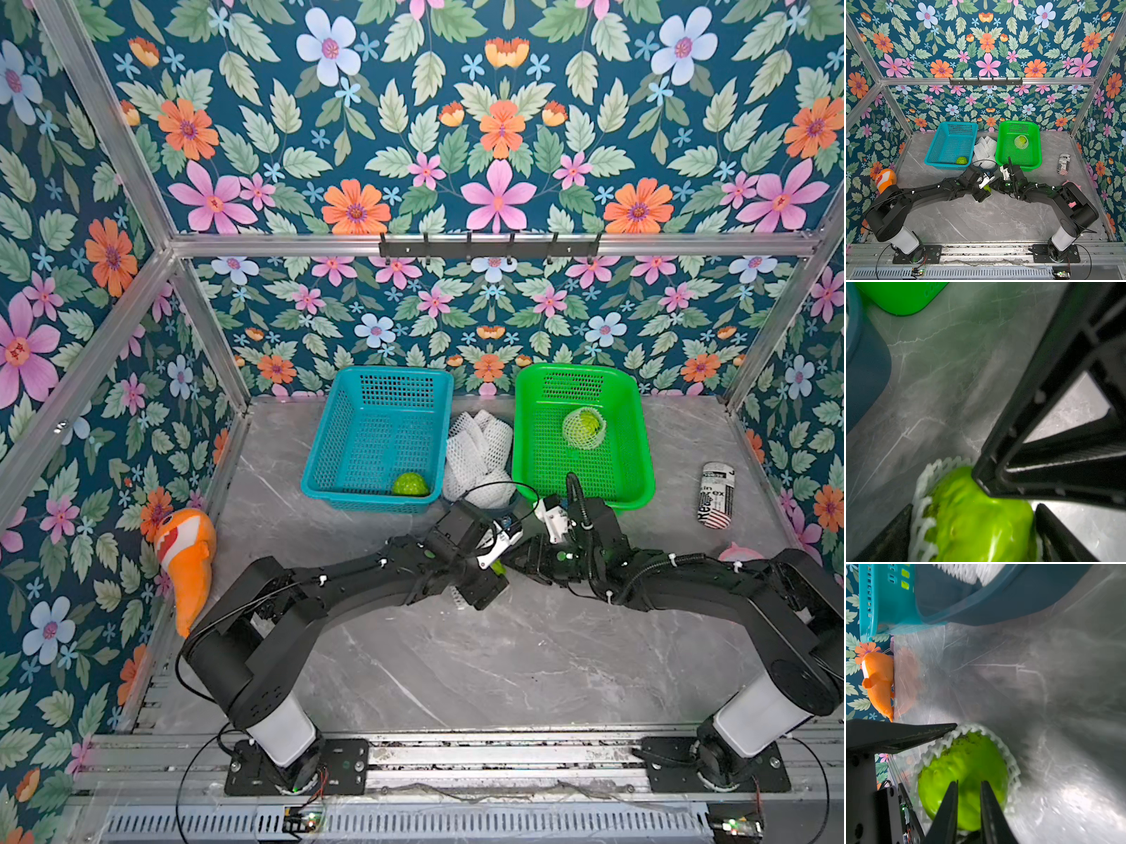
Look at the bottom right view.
Project the fingertip-to-custard apple at <965, 765> vector onto the approach axis: how long is it, in millimeters? No need to be exact. Approx. 21 mm.
